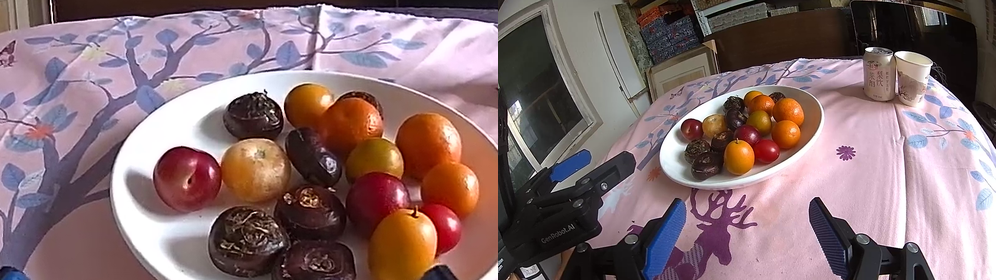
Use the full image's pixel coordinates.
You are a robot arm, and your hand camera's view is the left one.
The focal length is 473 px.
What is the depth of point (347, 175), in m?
0.291
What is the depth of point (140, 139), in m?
0.319
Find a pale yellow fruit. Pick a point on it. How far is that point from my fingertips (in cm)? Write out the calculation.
Where the fingertips would meet: pixel (222, 263), depth ≈ 13.1 cm
Pale yellow fruit: pixel (255, 169), depth ≈ 28.0 cm
Forward = object depth - fingertip depth = 28.0 - 13.1 = 14.9 cm
Right of the fingertips ≈ 2.0 cm
Down from the fingertips ≈ -1.7 cm
Total distance = √(forward² + right² + down²) = √(14.9² + 2.0² + (-1.7)²) = 15.1 cm
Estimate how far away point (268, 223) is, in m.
0.248
